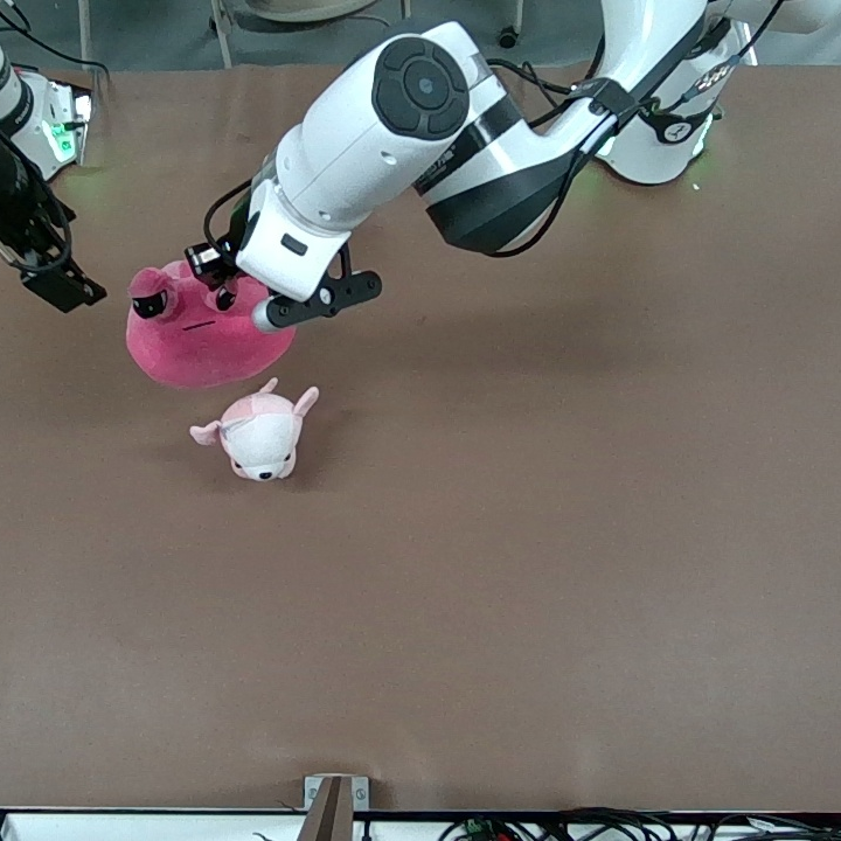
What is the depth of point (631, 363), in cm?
116.3
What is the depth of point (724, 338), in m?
1.177
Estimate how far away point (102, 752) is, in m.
0.986
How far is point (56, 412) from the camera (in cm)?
115.6
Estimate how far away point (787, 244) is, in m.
1.241
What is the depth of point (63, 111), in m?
1.324
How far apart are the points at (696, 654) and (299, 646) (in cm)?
52.3
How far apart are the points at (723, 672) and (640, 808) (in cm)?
20.7
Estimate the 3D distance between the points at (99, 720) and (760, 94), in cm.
146.2
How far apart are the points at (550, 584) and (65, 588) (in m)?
0.666
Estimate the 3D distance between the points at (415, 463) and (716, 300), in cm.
55.0
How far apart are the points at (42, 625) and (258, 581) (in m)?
0.298
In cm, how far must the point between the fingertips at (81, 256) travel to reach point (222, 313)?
15.0
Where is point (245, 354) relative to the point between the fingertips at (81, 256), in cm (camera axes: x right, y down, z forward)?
14.0, 8.1, 13.1
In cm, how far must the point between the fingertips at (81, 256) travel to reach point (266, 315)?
21.9
